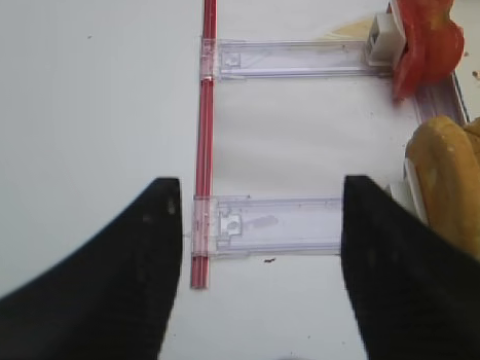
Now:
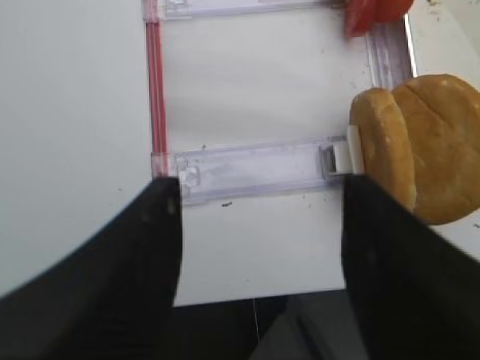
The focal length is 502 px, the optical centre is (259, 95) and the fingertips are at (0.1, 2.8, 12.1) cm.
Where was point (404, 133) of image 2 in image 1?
[467, 143]
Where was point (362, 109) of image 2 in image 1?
[418, 141]
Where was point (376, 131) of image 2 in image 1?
[436, 149]
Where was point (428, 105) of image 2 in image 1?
out of view
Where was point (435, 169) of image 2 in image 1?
out of view
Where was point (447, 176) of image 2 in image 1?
out of view
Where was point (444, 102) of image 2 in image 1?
out of view
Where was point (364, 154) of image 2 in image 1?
[423, 190]
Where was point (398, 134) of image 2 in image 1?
[461, 143]
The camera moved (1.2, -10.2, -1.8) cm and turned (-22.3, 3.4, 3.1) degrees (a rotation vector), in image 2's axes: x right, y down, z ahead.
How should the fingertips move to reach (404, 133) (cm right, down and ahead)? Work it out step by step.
In image 1: (467, 143)
Lens distortion: small
Corrected for the turn = (467, 143) rotated by (22.3, -3.4, -3.1) degrees = (438, -67)
Shift in y = -67 - 133 = -200 px
Pixels from centre = -67 - 95 = -162 px
Depth = (focal length * move down - pixels from centre * move ahead) / shift = (502 * (-10.2) - (-162) * (-1.8)) / (-200) = (-5120.4 - 291.6) / (-200) = -5412 / (-200) = 27.1 cm
Right of the camera = (x - centre x) * depth / focal length = (404 - 259) * 27.1 / 502 = 7.8 cm
Down from the camera = (y - centre y) * depth / focal length = (133 - 95) * 27.1 / 502 = 2.1 cm
From the fingertips = (right, down, depth) - fingertips = (7.8, 2.1, 27.1) - (0.1, 2.8, 12.1) = (7.7, -0.7, 15.0) cm
Between the fingers? no
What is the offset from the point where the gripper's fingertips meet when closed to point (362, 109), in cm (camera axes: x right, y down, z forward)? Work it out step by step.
In image 1: (418, 141)
Lens distortion: small
Corrected for the turn = (418, 141) rotated by (22.3, -3.4, -3.1) degrees = (389, -66)
Shift in y = -66 - 109 = -175 px
Pixels from centre = -66 - 95 = -161 px
Depth = (focal length * move down - pixels from centre * move ahead) / shift = (502 * (-10.2) - (-161) * (-1.8)) / (-175) = (-5120.4 - 289.8) / (-175) = -5410.2 / (-175) = 30.9 cm
Right of the camera = (x - centre x) * depth / focal length = (362 - 259) * 30.9 / 502 = 6.3 cm
Down from the camera = (y - centre y) * depth / focal length = (109 - 95) * 30.9 / 502 = 0.9 cm
From the fingertips = (right, down, depth) - fingertips = (6.3, 0.9, 30.9) - (0.1, 2.8, 12.1) = (6.2, -1.9, 18.8) cm
Between the fingers? no
